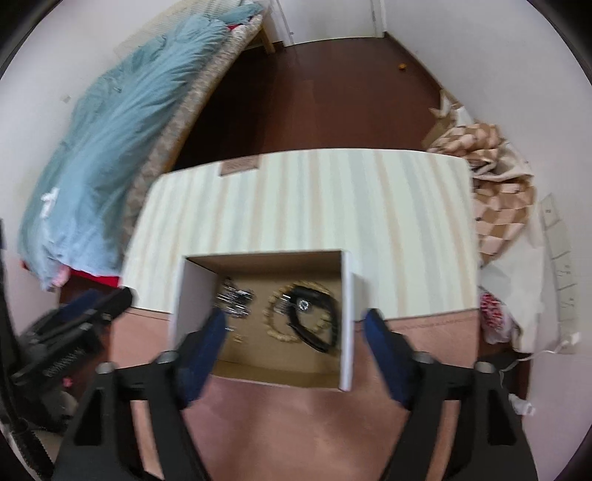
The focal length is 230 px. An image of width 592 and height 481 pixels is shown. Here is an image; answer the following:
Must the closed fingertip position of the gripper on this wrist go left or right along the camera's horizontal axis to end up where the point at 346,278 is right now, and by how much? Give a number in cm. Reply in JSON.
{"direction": "right", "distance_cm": 4.2}

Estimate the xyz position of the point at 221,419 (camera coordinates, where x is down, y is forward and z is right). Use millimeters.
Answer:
(217, 227, -95)

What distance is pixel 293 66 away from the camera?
4.177ft

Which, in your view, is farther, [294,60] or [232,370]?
[294,60]

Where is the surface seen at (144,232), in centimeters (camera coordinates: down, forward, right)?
(-3.8, 37.1, -28.8)

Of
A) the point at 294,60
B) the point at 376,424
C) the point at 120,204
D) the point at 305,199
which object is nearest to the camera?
the point at 376,424

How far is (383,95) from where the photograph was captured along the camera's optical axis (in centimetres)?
95.8

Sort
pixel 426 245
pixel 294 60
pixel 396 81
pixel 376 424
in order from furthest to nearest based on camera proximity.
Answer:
pixel 294 60 → pixel 396 81 → pixel 426 245 → pixel 376 424

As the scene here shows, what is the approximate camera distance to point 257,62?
1.449m

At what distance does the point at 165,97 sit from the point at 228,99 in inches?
39.50

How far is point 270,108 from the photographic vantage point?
110.3 cm

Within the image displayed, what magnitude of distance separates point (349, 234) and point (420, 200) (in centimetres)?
10.9

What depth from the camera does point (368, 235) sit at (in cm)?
26.5

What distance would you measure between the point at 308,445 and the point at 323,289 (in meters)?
0.193

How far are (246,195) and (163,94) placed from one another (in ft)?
1.631

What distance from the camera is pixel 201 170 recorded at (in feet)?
1.256

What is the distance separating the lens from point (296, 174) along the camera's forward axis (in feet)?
1.059

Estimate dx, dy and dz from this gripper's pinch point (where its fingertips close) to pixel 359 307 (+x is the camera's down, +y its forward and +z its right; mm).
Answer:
(25, 111, 70)

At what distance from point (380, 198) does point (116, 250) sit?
50.7 centimetres

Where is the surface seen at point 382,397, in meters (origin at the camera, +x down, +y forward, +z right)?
(0.159, 0.198, 0.096)

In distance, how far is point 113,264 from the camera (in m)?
0.379

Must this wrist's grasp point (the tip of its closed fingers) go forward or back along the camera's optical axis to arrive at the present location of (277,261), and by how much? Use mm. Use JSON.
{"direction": "forward", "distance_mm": 98}

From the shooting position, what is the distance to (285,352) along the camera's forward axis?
0.791 ft

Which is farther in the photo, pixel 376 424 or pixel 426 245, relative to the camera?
pixel 426 245

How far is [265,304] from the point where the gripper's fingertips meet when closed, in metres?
0.144

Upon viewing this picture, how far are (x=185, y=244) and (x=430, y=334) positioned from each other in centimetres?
35.9
